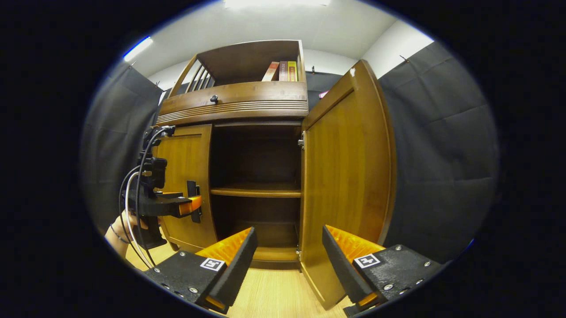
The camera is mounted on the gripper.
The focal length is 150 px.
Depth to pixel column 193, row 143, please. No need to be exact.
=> It's roughly 37 cm from the lens.
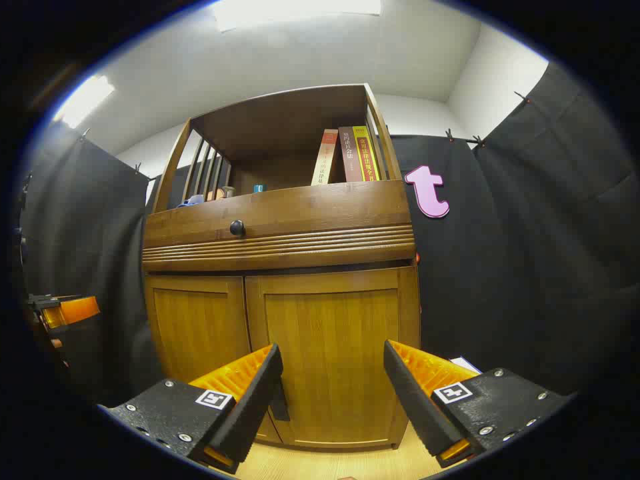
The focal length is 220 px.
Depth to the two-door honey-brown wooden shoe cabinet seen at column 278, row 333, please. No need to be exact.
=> It's roughly 31 cm from the lens.
